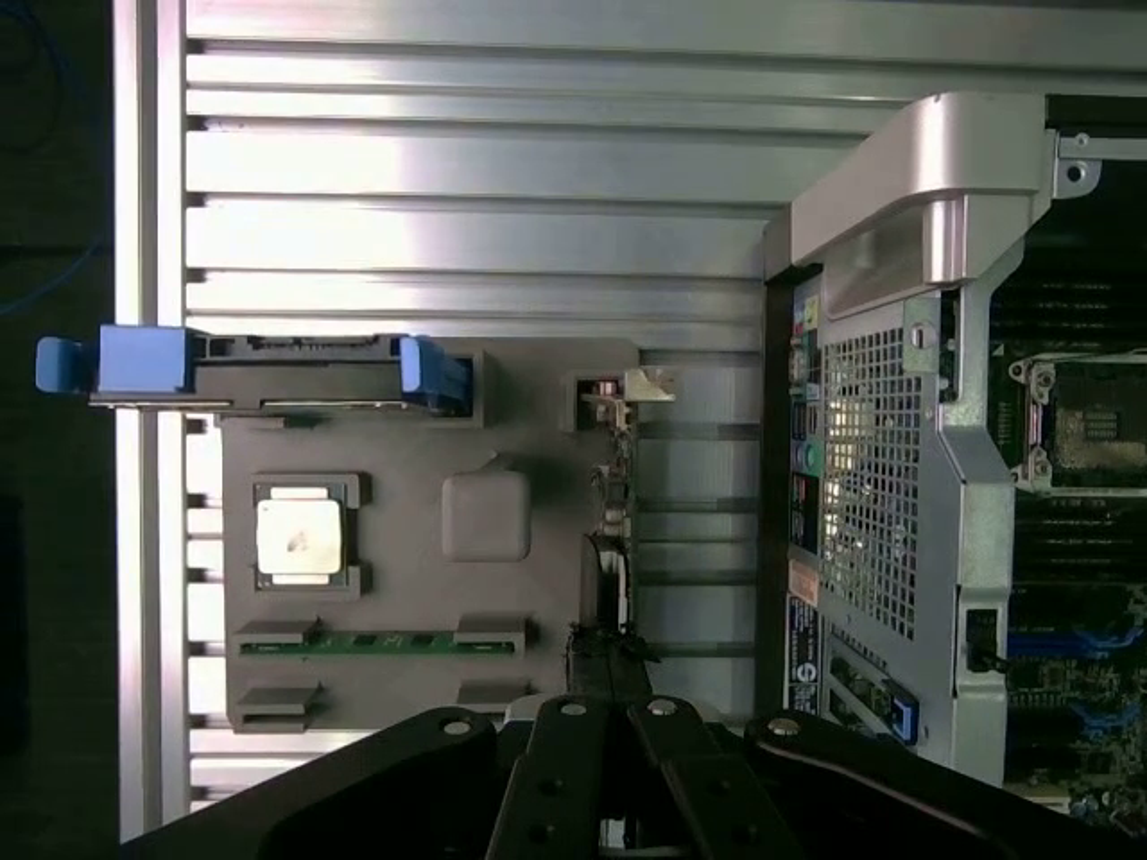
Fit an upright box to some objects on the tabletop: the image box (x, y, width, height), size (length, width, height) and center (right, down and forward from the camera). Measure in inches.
1. silver computer case: [765, 93, 337, 690], [9.1, 2.3, 6.7], [5.1, 0.5, 11.8] in

